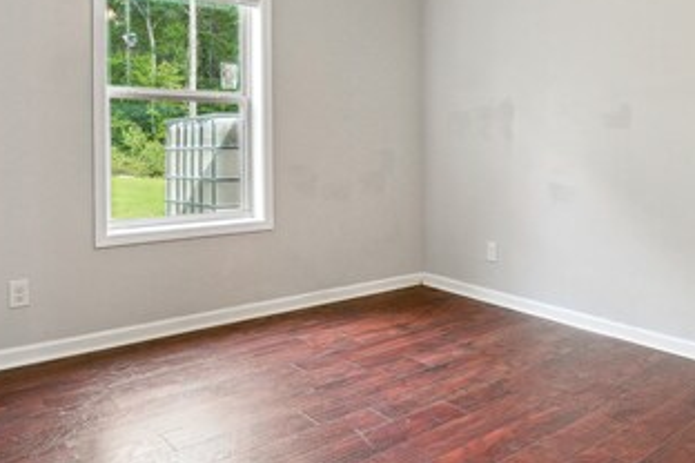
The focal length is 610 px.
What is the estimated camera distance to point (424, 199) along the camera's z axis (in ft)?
15.4

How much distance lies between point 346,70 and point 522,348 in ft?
7.22

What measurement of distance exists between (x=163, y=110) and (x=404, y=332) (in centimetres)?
191

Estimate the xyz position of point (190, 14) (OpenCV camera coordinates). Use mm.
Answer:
(-923, -1315, 3715)

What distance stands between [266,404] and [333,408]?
0.29m

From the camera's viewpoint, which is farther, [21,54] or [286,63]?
[286,63]

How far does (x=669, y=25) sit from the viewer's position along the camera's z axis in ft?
9.74

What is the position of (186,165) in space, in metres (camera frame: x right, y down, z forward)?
(-0.96, -0.42, 3.92)

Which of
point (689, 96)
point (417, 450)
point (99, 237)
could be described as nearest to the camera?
point (417, 450)

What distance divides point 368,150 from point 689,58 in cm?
222

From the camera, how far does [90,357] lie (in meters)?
3.43

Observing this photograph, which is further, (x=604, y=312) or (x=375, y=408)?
(x=604, y=312)

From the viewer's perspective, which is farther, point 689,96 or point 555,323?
point 555,323

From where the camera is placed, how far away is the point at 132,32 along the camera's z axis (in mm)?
3514

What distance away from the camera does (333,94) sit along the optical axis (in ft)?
13.7

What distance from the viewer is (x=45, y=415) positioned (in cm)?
279

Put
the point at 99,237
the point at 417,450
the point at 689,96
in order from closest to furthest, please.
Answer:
1. the point at 417,450
2. the point at 689,96
3. the point at 99,237

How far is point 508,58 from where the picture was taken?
3.89 metres

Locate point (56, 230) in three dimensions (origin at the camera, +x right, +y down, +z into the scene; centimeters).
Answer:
(-144, -3, 335)

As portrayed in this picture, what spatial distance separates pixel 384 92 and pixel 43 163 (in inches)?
86.7

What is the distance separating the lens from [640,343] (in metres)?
3.29

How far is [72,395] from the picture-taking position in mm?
2983

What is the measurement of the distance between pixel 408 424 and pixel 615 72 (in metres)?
2.22
